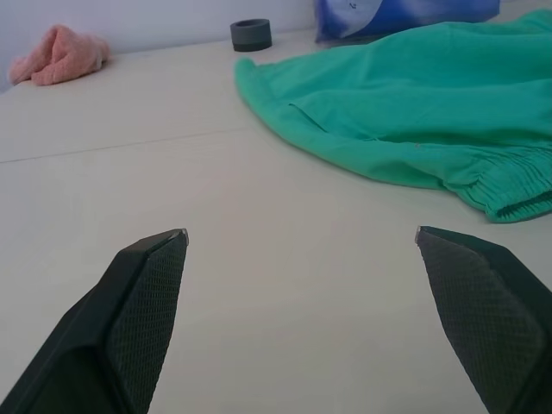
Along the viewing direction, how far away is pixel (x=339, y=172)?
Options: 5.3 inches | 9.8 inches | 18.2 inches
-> 9.8 inches
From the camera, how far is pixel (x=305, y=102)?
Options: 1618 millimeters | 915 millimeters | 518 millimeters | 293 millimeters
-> 293 millimeters
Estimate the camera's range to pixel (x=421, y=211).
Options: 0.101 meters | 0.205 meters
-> 0.205 meters
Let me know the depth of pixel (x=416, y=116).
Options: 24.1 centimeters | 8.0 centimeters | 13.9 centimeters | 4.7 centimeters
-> 24.1 centimeters
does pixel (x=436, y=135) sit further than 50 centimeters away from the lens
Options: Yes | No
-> No
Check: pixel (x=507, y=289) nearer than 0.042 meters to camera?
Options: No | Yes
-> No
